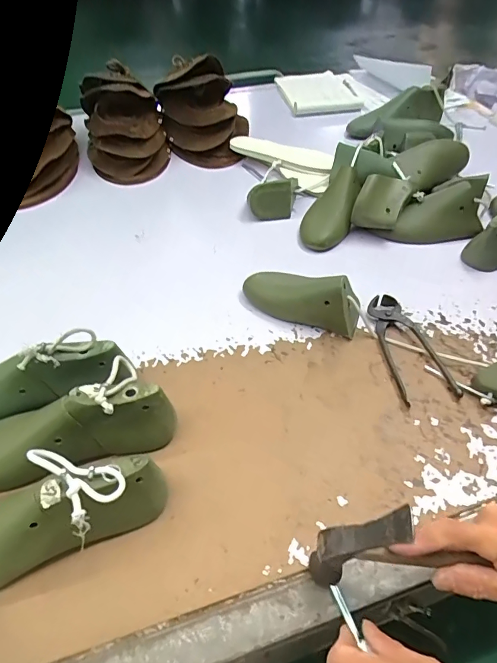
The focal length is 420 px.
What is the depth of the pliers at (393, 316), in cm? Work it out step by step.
Edge pixels: (388, 295), (457, 398)
Real size across the view ~ 16.0 cm
Size in the image = sqrt((457 - 388)**2 + (398 - 295)**2) = 124 px
Distance = focal length * real size / size in the image = 420 * 16.0 / 124 = 54.2 cm
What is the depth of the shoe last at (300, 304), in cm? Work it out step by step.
Edge pixels: (243, 283), (358, 314)
Real size across the view ~ 16.4 cm
Size in the image = sqrt((358 - 243)**2 + (314 - 283)**2) = 119 px
Distance = focal length * real size / size in the image = 420 * 16.4 / 119 = 57.9 cm
